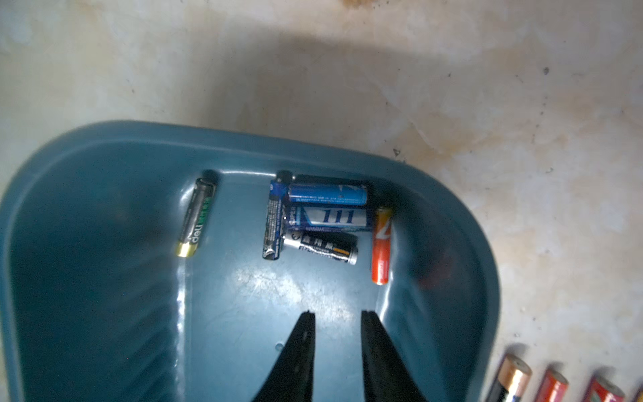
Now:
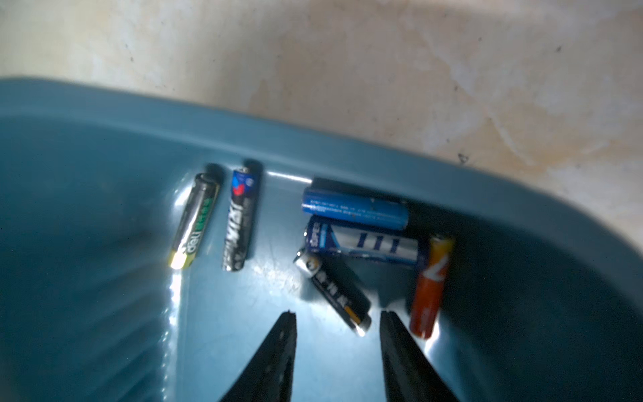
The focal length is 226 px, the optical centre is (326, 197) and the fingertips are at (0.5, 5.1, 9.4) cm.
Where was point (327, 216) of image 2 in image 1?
[308, 202]
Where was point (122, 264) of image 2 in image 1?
[141, 255]
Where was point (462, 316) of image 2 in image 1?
[405, 262]
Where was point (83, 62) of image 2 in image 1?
[89, 94]
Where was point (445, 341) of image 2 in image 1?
[396, 284]
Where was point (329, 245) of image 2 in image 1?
[303, 222]
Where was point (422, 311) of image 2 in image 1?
[378, 264]
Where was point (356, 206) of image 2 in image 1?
[329, 192]
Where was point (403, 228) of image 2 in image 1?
[363, 204]
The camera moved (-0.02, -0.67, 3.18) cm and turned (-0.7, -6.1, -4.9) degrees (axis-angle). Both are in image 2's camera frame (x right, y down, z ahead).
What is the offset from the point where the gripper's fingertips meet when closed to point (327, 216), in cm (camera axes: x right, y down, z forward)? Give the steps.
In image 1: (308, 202)
Lens distortion: small
Corrected for the turn = (308, 202) rotated by (0.7, 6.1, 4.9) degrees = (332, 199)
Parallax in y = 199 − 216 = -17 px
Pixels from centre = 199 − 197 = 2 px
Depth = (focal length × move down − pixels from centre × move ahead) ÷ parallax = (226 × (-0.67) − 2 × 3.18) ÷ (-17) = (-151.42 − 6.36) ÷ (-17) = -157.78 ÷ (-17) = 9.3 cm
Right of the camera = (x − centre x) × depth ÷ focal length = (327 − 326) × 9.3 ÷ 226 = 0.0 cm
Down from the camera = (y − centre y) × depth ÷ focal length = (216 − 197) × 9.3 ÷ 226 = 0.8 cm
Offset = (right, down, depth) − fingertips = (0.0, 0.8, 9.3) − (0.5, 5.1, 9.4) = (-0.5, -4.3, -0.1) cm
If I closed now, would that point be between the fingertips? no
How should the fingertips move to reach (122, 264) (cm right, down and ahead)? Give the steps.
In image 1: (141, 255)
Lens distortion: small
Corrected for the turn = (141, 255) rotated by (0.7, 6.1, 4.9) degrees = (175, 234)
Parallax in x = 175 − 122 = 53 px
Pixels from centre = 175 − 326 = -151 px
Depth = (focal length × move right − pixels from centre × move ahead) ÷ parallax = (226 × (-0.02) − (-151) × 3.18) ÷ 53 = (-4.52 − (-480.18)) ÷ 53 = 475.66 ÷ 53 = 9.0 cm
Right of the camera ≈ -8.2 cm
Down from the camera ≈ 2.5 cm
Offset = (right, down, depth) − fingertips = (-8.2, 2.5, 9.0) − (0.5, 5.1, 9.4) = (-8.7, -2.6, -0.4) cm
If I closed now, would that point be between the fingertips? no
